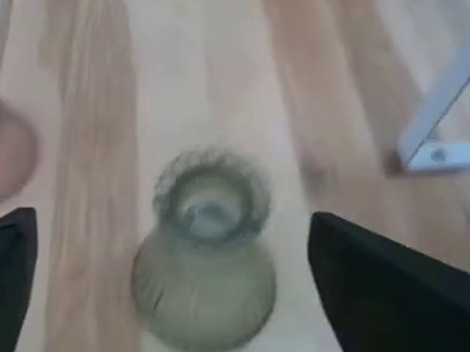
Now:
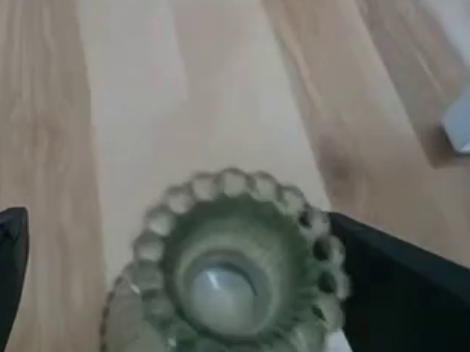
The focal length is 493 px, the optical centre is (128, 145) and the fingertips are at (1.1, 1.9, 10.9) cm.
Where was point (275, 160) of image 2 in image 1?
[268, 164]
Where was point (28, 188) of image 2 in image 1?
[88, 173]
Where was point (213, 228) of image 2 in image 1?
[199, 184]
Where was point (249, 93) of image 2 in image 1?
[254, 115]
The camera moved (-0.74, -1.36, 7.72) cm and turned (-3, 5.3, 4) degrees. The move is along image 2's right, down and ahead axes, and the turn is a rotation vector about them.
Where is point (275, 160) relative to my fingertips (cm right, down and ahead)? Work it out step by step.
In image 1: (268, 164)
Lens distortion: small
Without the rotation = (268, 164) rotated by (3, -5.3, -4) degrees = (220, 130)
Parallax in x = 220 - 275 = -55 px
Pixels from centre = 220 - 128 = 92 px
Depth = (focal length * move right - pixels from centre * move ahead) / parallax = (493 * (-0.74) - 92 * 7.72) / (-55) = (-364.82 - 710.24) / (-55) = -1075.06 / (-55) = 19.5 cm
Right of the camera = (x - centre x) * depth / focal length = (275 - 128) * 19.5 / 493 = 5.8 cm
Down from the camera = (y - centre y) * depth / focal length = (160 - 145) * 19.5 / 493 = 0.6 cm
From the fingertips = (right, down, depth) - fingertips = (5.8, 0.6, 19.5) - (1.1, 1.9, 10.9) = (4.7, -1.3, 8.6) cm
Between the fingers? no
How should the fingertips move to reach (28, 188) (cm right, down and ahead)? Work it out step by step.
In image 1: (88, 173)
Lens distortion: small
Without the rotation = (88, 173) rotated by (3, -5.3, -4) degrees = (43, 152)
Parallax in y = 152 - 188 = -36 px
Pixels from centre = 152 - 145 = 7 px
Depth = (focal length * move down - pixels from centre * move ahead) / parallax = (493 * (-1.36) - 7 * 7.72) / (-36) = (-670.48 - 54.04) / (-36) = -724.52 / (-36) = 20.1 cm
Right of the camera = (x - centre x) * depth / focal length = (28 - 128) * 20.1 / 493 = -4.1 cm
Down from the camera = (y - centre y) * depth / focal length = (188 - 145) * 20.1 / 493 = 1.8 cm
From the fingertips = (right, down, depth) - fingertips = (-4.1, 1.8, 20.1) - (1.1, 1.9, 10.9) = (-5.2, -0.1, 9.2) cm
Between the fingers? no
